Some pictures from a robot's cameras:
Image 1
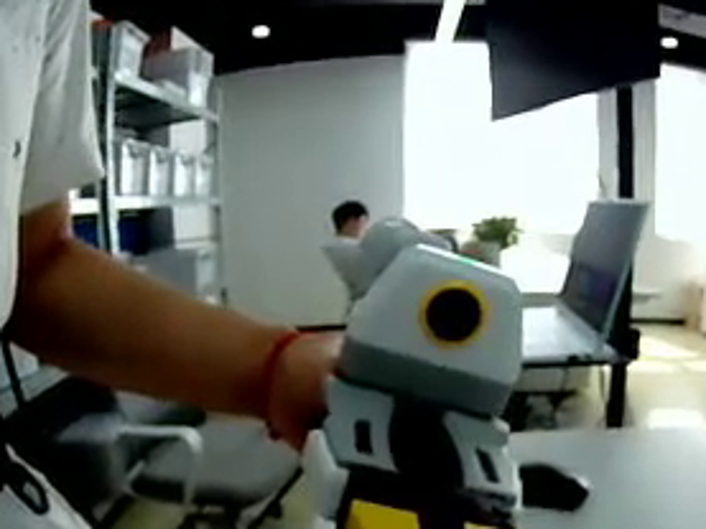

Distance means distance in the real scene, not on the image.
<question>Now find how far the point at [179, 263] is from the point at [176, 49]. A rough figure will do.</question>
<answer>About 1.2 metres</answer>
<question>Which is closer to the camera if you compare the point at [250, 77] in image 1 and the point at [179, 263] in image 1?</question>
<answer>The point at [179, 263] in image 1</answer>
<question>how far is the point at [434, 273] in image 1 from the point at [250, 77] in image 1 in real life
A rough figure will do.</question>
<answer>About 4.5 metres</answer>
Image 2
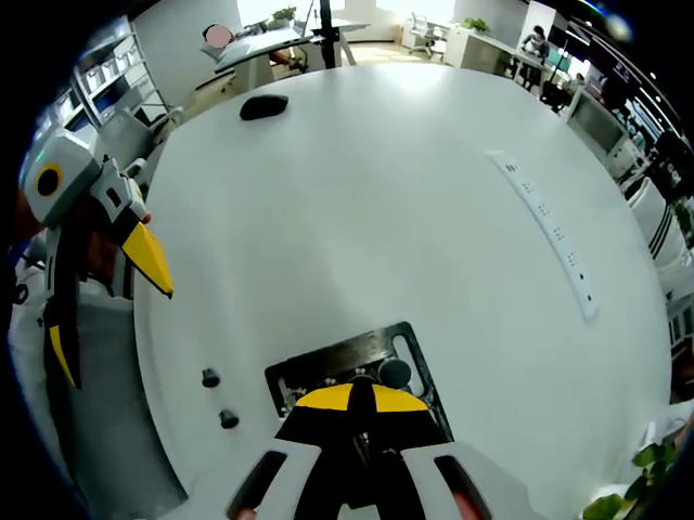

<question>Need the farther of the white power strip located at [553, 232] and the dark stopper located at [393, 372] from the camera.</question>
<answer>The white power strip</answer>
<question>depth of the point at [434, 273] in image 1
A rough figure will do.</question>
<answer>About 0.2 metres</answer>
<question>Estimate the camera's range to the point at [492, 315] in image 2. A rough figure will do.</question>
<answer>About 0.2 metres</answer>
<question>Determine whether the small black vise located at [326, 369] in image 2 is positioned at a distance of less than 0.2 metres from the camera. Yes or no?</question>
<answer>Yes</answer>
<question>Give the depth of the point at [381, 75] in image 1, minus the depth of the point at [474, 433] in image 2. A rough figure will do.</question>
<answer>4.1 metres</answer>
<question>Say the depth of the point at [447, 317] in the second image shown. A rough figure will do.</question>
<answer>About 0.2 metres</answer>
